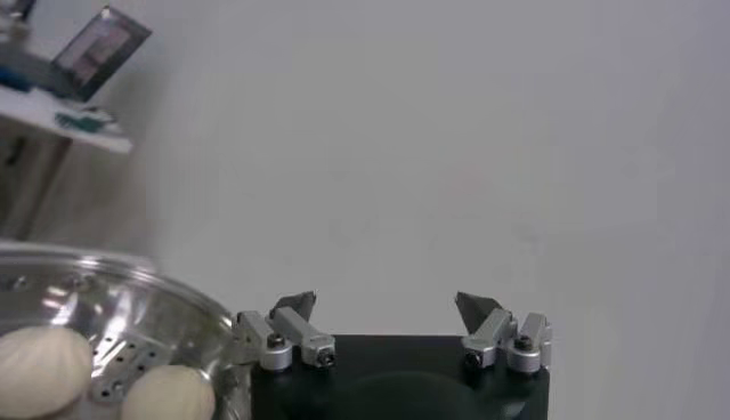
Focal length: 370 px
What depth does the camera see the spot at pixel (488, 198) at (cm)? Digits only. 46.7
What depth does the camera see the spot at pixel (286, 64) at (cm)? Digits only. 75.4
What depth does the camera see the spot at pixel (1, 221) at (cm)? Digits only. 101.1
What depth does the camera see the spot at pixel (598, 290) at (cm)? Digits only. 38.0
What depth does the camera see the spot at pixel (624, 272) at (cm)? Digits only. 36.9
